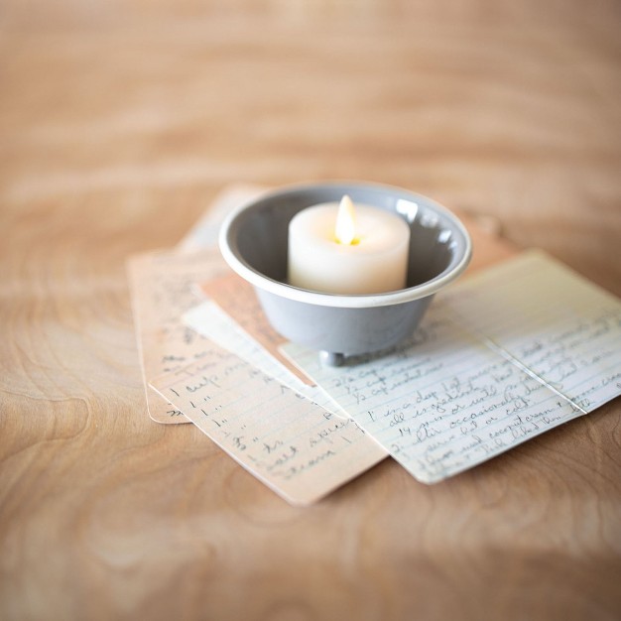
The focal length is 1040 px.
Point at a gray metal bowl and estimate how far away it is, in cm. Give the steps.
Location: (331, 310)
Edge pixels: (224, 258), (460, 272)
Apparent span = √((460 - 224)² + (272 - 258)²) = 236 px
True span ≈ 8.0 cm
Distance from the camera = focal length × true span / apparent span = 1040 × 8.0 / 236 = 35.3 cm
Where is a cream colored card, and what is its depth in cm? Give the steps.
Location: (270, 427)
Edge pixels: (169, 373), (357, 474)
Apparent span = √((357 - 169)² + (474 - 373)²) = 213 px
True span ≈ 6.9 cm
Distance from the camera = focal length × true span / apparent span = 1040 × 6.9 / 213 = 33.7 cm
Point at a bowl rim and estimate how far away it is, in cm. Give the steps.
Location: (339, 299)
Edge pixels: (220, 245), (470, 257)
Apparent span = √((470 - 220)² + (257 - 245)²) = 250 px
True span ≈ 8.0 cm
Distance from the camera = focal length × true span / apparent span = 1040 × 8.0 / 250 = 33.3 cm
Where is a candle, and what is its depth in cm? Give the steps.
Location: (347, 249)
Edge pixels: (289, 246), (407, 252)
Apparent span = √((407 - 289)² + (252 - 246)²) = 118 px
True span ≈ 4.0 cm
Distance from the camera = focal length × true span / apparent span = 1040 × 4.0 / 118 = 35.3 cm
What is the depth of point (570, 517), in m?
0.31
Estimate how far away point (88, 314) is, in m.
0.39
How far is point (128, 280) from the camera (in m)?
0.41
